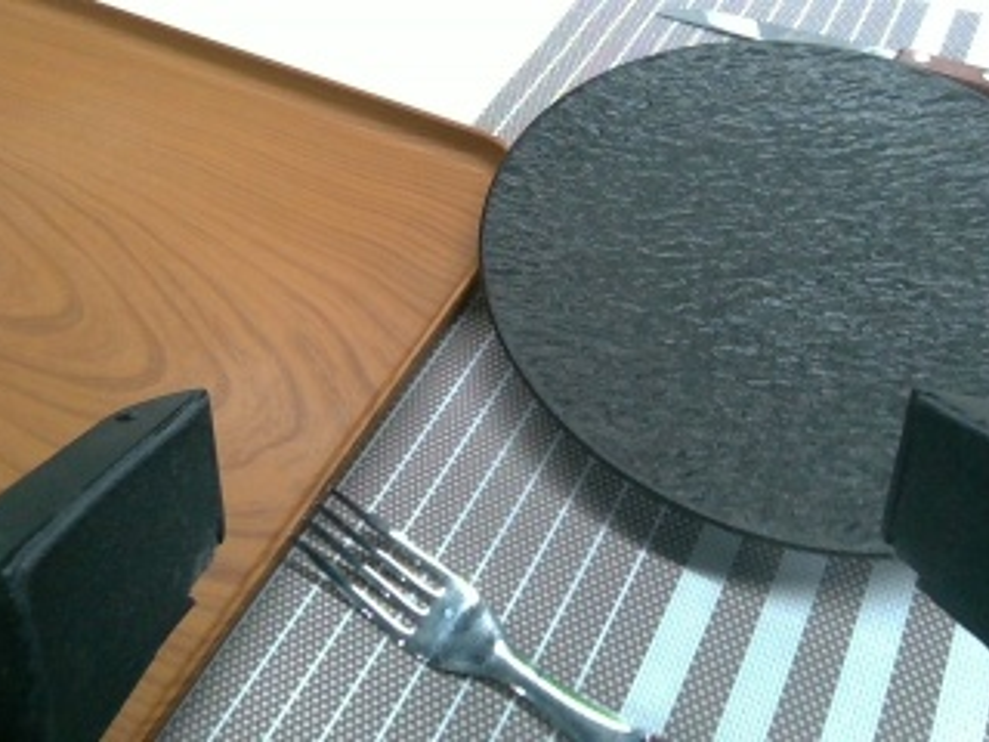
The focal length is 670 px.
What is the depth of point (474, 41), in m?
0.321
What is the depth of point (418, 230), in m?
0.258
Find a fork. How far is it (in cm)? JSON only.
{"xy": [452, 613], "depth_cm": 18.6}
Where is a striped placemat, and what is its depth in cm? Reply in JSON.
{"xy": [743, 616], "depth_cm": 18.3}
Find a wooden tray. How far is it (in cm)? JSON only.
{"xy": [66, 264], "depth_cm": 25.9}
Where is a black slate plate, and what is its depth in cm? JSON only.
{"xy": [823, 279], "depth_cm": 22.6}
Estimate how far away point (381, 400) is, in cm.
20.9
